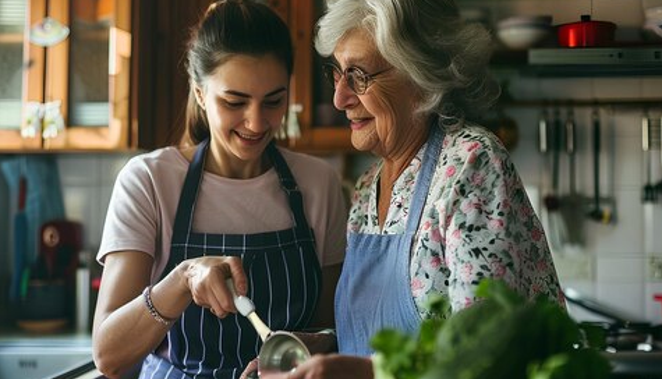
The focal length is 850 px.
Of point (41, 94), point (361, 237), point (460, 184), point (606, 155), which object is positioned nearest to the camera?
point (460, 184)

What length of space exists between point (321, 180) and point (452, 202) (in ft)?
1.89

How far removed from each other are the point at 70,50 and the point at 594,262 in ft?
6.65

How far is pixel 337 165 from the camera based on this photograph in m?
3.10

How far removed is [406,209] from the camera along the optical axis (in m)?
1.45

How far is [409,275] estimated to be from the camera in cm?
138

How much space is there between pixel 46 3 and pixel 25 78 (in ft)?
0.84

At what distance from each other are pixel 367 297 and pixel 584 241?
75.9 inches

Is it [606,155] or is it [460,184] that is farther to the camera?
[606,155]

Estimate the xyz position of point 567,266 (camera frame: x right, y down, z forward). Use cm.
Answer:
(88, 29, 321)

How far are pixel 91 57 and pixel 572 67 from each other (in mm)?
1649

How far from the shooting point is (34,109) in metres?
2.69

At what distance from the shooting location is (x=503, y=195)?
4.19 ft

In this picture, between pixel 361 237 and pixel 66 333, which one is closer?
pixel 361 237

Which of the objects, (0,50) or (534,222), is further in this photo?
(0,50)

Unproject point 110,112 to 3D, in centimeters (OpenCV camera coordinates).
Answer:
(-71, -25, 272)

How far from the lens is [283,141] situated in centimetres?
286

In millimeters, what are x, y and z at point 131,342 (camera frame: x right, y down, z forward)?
(-353, 271, 1495)

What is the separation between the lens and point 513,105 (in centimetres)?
319

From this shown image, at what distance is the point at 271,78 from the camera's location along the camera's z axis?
1.66 m

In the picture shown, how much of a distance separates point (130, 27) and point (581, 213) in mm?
1776

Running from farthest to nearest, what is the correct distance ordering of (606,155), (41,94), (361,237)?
(606,155)
(41,94)
(361,237)

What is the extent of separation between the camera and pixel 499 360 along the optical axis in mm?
715
